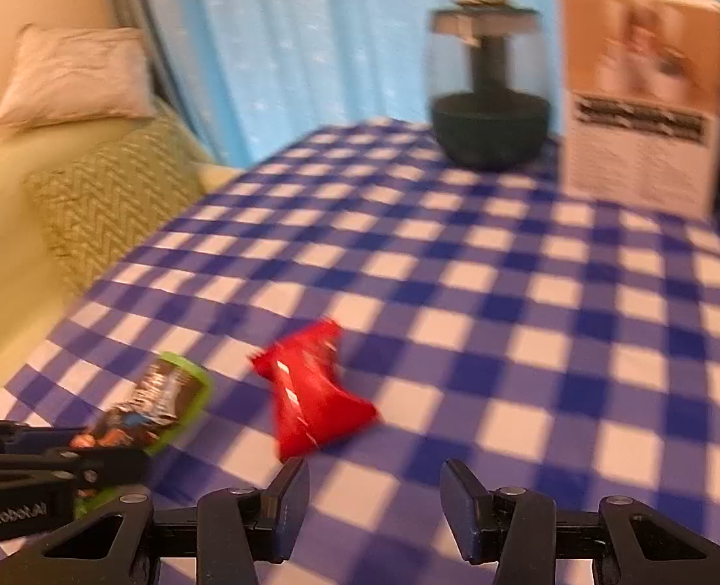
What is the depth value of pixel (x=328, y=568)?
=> Roughly 172 millimeters.
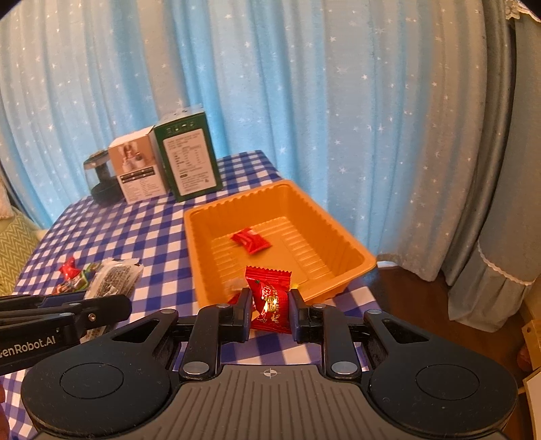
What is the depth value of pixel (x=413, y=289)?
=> Roughly 1170 millimeters.
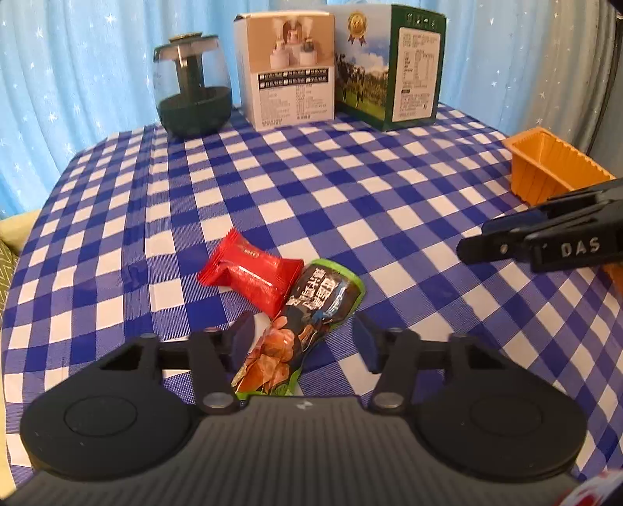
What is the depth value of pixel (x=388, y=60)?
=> Roughly 330 millimeters.
